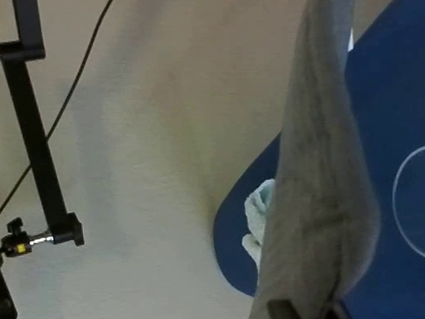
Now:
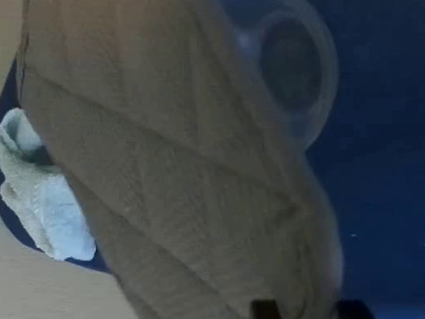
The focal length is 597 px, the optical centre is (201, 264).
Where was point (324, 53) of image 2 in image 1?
out of view
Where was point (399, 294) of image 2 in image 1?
out of view
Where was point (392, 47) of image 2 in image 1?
out of view
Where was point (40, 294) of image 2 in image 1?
out of view
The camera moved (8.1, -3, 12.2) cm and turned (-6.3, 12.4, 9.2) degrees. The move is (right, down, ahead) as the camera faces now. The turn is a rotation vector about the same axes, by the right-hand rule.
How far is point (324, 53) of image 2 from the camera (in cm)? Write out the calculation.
Same point in image 1: out of view, so can't triangulate
Estimated depth ~ 28.6 cm
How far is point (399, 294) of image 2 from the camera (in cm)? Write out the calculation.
Same point in image 1: out of view, so can't triangulate
Estimated depth ~ 32.9 cm
